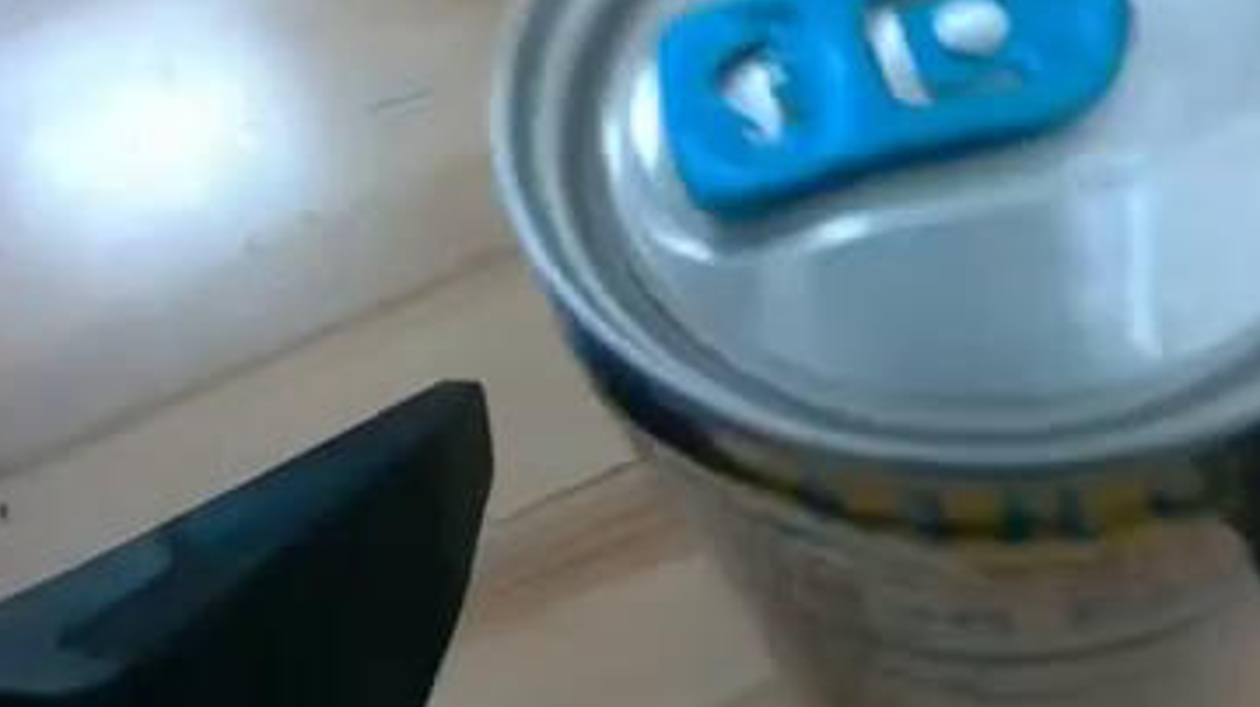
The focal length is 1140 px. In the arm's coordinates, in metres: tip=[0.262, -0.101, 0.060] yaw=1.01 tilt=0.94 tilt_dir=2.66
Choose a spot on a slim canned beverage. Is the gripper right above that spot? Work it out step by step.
Slim canned beverage: at (1006, 113)
Going straight down, the gripper lands at: (885, 433)
Error right in the picture ≈ 0.009 m
Error up in the picture ≈ -0.001 m
Picture right, in the arm's axes = (cos(yaw), sin(yaw)) = (cos(1.01), sin(1.01)) = (0.532, 0.847)
Picture up, in the arm's axes = (-sin(yaw), cos(yaw)) = (-0.847, 0.532)
Move = error right × picture right + error up × picture up = 0.009 × (0.532, 0.847) + (-0.001) × (-0.847, 0.532) = (0.006, 0.007) m
Target = tip + move = (0.262, -0.101) + (0.006, 0.007) = (0.268, -0.094) m
Length of the move = √(0.006² + 0.007²) = 0.009 m
Lined up (within 0.02 m)? 0.009 < 0.02, so yes
